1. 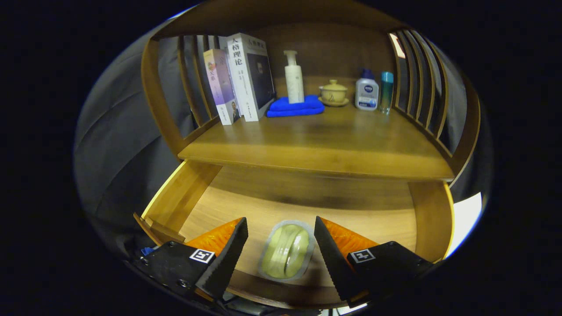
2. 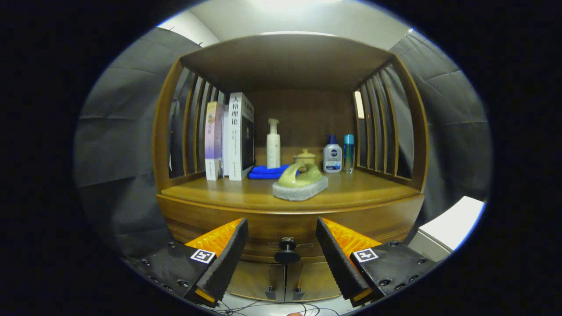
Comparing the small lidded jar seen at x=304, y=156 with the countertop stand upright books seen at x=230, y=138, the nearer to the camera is the countertop stand upright books.
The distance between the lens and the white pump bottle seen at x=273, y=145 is 43 cm.
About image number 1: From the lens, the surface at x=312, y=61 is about 32 cm away.
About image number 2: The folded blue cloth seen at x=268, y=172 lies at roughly 38 cm from the camera.
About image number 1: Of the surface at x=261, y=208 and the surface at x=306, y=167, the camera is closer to the surface at x=306, y=167.
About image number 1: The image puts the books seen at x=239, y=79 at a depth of 24 cm.
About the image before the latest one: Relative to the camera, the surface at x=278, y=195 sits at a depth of 27 cm.
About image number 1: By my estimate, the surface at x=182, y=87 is 22 cm from the camera.
